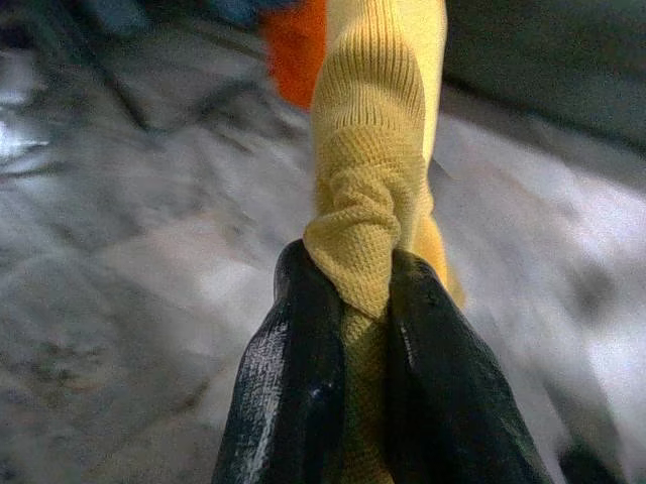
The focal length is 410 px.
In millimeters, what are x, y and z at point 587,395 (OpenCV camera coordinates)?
(447, 262, 695)

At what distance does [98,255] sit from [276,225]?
0.442 m

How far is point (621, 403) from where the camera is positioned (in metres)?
0.683

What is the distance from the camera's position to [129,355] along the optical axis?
85.3cm

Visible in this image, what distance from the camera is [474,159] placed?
101.2cm

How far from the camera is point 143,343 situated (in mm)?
860

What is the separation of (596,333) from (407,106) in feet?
2.776

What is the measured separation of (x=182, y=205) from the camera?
1.053 meters

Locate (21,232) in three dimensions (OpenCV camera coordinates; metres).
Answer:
(-0.808, -0.027, 1.078)

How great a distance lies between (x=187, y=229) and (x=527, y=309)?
77.6 cm

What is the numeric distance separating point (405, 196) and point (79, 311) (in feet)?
3.344

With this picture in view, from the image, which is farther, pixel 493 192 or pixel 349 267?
pixel 493 192

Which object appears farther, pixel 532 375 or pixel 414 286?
pixel 532 375

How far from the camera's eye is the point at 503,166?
3.241 feet

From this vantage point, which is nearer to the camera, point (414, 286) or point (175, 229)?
point (414, 286)

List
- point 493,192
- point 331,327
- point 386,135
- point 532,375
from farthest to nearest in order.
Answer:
1. point 493,192
2. point 532,375
3. point 386,135
4. point 331,327

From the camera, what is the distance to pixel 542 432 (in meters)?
0.673

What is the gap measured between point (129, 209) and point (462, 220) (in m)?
0.838

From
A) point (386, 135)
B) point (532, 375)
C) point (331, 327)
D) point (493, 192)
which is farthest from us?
point (493, 192)

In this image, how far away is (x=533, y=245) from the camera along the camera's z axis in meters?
0.865

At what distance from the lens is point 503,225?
89.8cm

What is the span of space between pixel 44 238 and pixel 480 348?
4.079 ft

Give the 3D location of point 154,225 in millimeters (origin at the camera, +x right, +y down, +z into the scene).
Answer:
(-429, -43, 1023)
